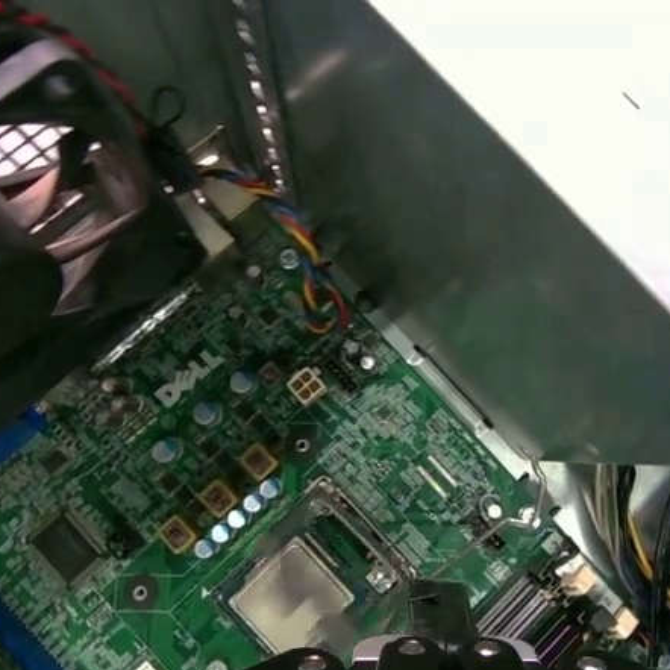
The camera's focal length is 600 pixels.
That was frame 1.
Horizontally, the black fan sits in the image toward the left.
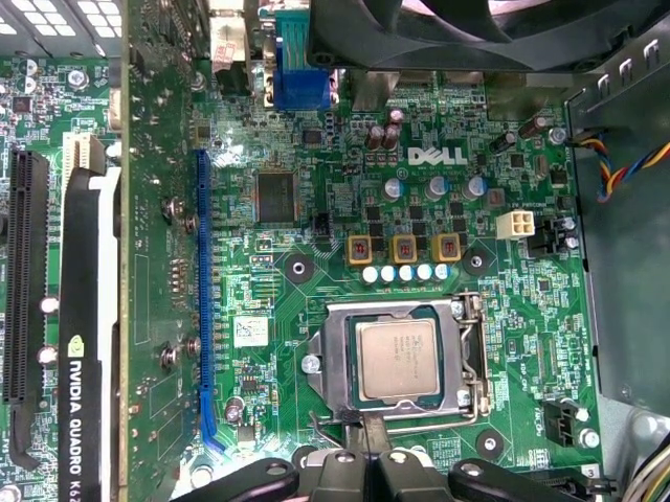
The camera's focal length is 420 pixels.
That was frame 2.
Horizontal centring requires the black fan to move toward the left.
